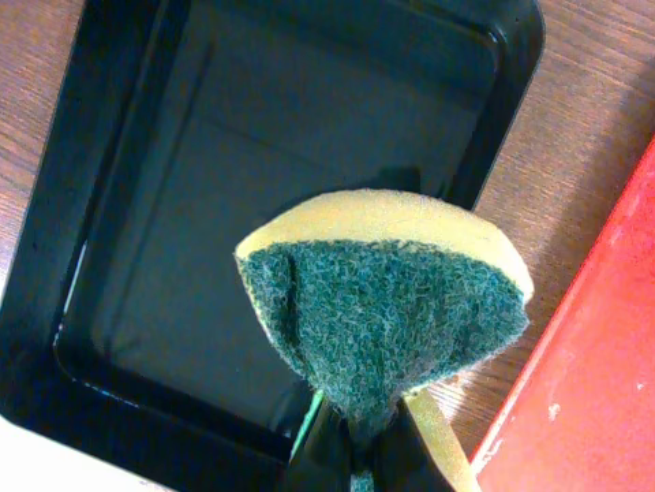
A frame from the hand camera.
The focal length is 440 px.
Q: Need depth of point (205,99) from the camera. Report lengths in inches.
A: 9.3 in
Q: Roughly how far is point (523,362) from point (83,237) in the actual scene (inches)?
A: 9.7 in
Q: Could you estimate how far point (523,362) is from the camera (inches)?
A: 9.1 in
